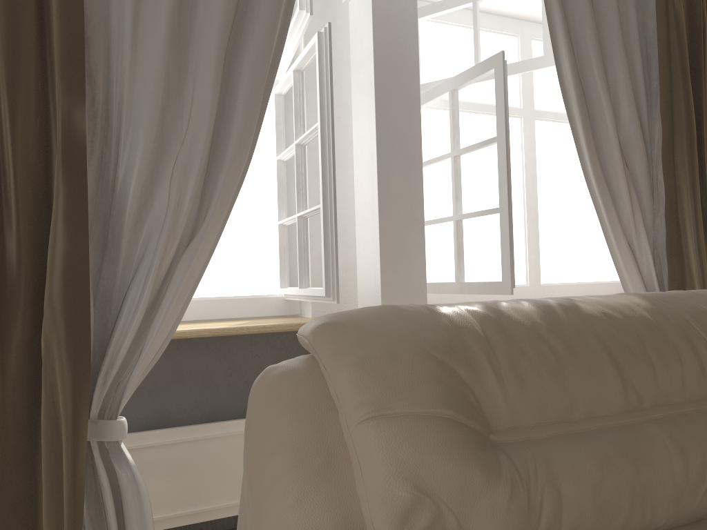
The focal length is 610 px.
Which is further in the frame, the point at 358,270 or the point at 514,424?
the point at 358,270

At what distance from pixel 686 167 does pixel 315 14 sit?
1.61 metres

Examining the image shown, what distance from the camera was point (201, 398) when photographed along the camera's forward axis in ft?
7.69

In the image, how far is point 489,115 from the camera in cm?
313

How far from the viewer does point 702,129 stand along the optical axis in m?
2.39

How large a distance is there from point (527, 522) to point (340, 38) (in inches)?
86.4

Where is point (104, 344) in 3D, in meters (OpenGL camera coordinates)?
(-0.65, -0.21, -1.61)

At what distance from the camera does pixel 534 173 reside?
323cm

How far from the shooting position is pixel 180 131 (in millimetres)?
1678

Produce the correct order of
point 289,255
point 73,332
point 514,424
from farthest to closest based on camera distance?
point 289,255
point 73,332
point 514,424

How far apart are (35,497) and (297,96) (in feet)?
5.10

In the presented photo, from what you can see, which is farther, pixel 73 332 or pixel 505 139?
pixel 505 139

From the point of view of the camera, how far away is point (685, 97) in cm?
233

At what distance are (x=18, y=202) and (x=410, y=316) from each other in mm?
945

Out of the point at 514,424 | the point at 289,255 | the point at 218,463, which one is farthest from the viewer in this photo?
the point at 289,255

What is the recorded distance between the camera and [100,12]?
61.9 inches

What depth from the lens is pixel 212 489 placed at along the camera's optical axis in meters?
2.24

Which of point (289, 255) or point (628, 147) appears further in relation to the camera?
point (289, 255)

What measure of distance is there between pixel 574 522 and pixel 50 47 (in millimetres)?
1548

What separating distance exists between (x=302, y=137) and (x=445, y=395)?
1.38m

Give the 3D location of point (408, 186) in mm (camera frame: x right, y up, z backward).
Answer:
(210, 300, -2345)

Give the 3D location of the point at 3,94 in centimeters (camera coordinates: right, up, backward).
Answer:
(-80, 39, -140)

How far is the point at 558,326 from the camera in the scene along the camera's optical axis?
1.29 m
